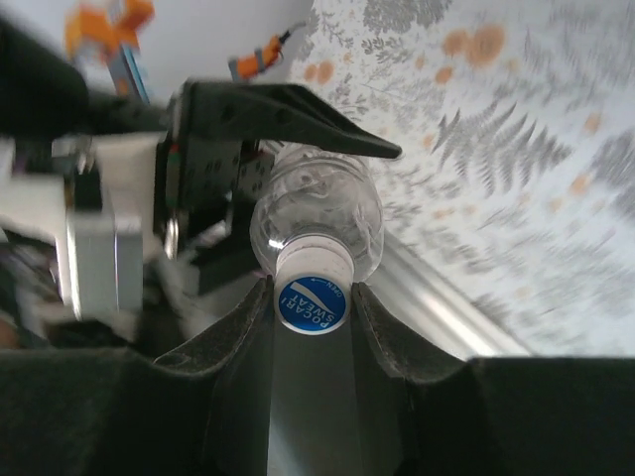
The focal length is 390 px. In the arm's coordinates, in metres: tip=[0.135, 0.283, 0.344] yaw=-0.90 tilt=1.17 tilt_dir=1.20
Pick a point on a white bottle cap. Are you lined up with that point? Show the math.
White bottle cap: at (316, 267)
Spot straight below the gripper: (314, 286)
Error right in the image ≈ 0.016 m
Error up in the image ≈ 0.008 m
Image right, in the arm's axes = (cos(yaw), sin(yaw)) = (cos(-0.90), sin(-0.90)) = (0.622, -0.783)
Image up, in the arm's axes = (-sin(yaw), cos(yaw)) = (0.783, 0.622)
Move = error right · image right + error up · image up = 0.016 · (0.622, -0.783) + 0.008 · (0.783, 0.622) = (0.016, -0.008) m
Target = tip + move = (0.135, 0.283) + (0.016, -0.008) = (0.151, 0.275) m
Length of the move = √(0.016² + (-0.008)²) = 0.018 m
Lined up (within 0.02 m)? 0.018 < 0.02, so yes
